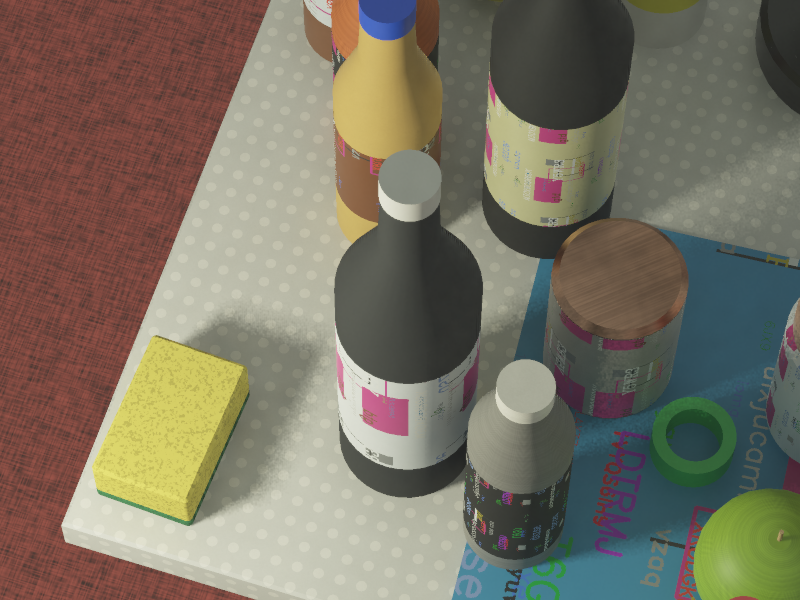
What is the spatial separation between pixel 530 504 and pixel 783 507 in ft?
0.449

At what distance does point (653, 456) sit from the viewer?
1.694m

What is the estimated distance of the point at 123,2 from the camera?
9.164 feet

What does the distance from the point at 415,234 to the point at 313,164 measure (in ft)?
1.099

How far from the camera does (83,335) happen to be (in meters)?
2.640

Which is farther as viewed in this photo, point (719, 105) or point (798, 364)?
point (719, 105)

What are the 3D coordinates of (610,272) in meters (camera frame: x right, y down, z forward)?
(0.113, -0.015, 1.630)

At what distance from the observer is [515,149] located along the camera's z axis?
165.8 cm

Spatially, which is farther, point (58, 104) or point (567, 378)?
point (58, 104)

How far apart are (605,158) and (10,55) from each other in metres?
1.198

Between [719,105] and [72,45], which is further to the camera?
[72,45]

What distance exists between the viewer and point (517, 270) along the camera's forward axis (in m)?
1.756

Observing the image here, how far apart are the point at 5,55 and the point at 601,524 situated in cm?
123.3

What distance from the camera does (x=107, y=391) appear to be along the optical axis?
8.581ft

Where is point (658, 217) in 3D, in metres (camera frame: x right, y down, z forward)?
(0.151, -0.048, 1.772)

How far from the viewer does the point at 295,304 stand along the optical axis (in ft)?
5.728

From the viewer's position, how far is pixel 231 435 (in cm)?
170.6
